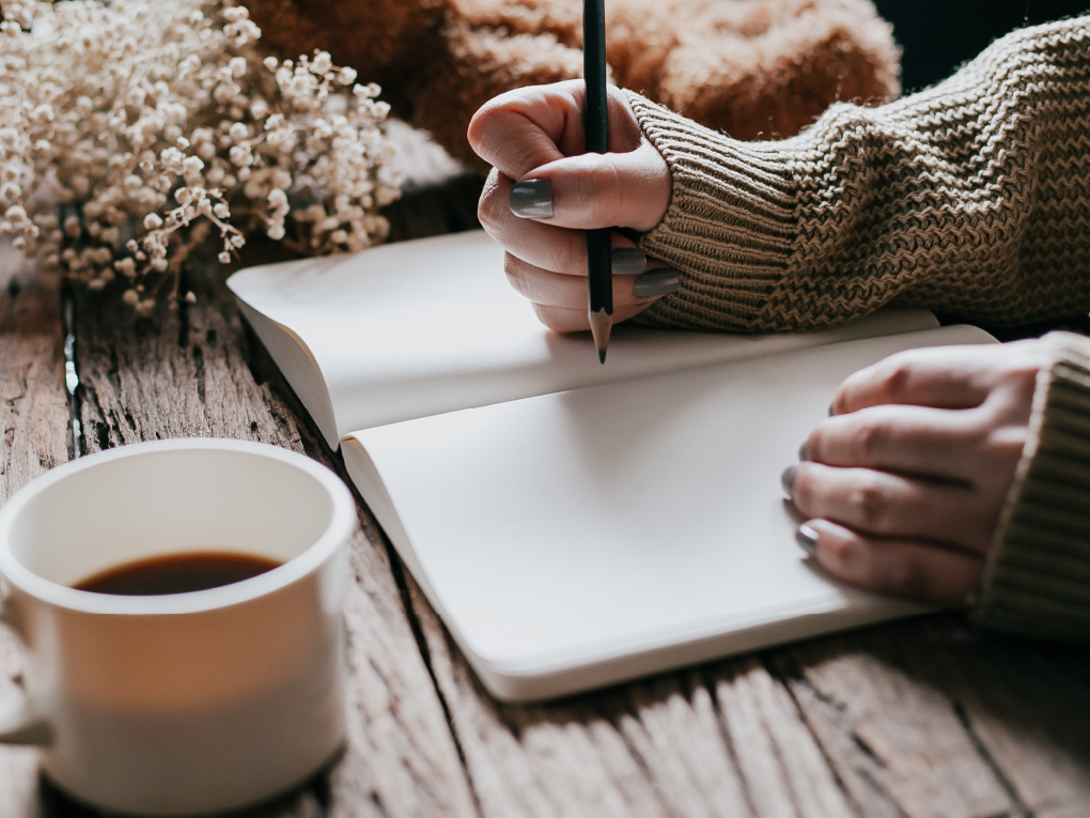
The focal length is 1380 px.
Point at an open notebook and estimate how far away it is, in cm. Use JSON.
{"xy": [572, 460], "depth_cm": 42.6}
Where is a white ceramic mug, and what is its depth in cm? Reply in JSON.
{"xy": [166, 652], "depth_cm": 31.2}
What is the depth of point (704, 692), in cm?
35.8
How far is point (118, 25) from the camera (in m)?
0.572
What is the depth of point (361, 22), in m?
0.614
